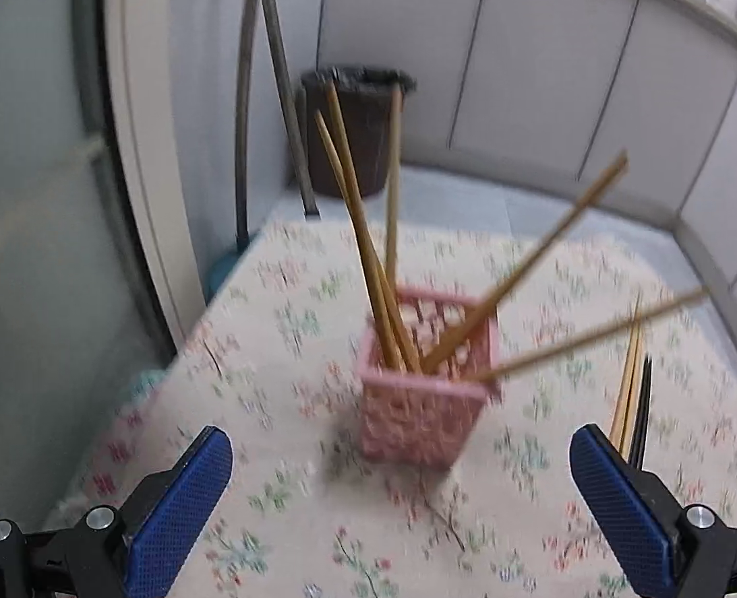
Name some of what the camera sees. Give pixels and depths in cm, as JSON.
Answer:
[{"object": "floral tablecloth", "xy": [375, 582], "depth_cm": 21.1}, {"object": "pink perforated holder", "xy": [427, 394], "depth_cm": 21.4}]

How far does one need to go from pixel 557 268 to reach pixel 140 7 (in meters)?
0.464

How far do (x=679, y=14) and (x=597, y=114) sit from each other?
423mm

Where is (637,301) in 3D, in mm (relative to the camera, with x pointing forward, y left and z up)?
(410, -311, 0)

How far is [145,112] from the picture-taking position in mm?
251

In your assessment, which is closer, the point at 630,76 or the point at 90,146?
the point at 90,146

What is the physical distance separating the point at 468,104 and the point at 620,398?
0.942m

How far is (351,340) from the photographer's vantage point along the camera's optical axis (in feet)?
1.152

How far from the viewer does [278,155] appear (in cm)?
93.0

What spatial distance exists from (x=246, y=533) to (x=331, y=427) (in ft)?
0.326

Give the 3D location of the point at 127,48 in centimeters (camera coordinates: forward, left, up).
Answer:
(20.3, 16.3, 16.6)

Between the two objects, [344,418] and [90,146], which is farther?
[344,418]

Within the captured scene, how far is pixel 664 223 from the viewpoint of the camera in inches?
44.14

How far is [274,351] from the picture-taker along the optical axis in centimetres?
33.8

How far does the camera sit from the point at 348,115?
85.5cm

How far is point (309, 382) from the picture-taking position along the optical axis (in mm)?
319

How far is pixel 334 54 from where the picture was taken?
3.237 feet

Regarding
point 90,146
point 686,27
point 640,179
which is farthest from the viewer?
point 640,179
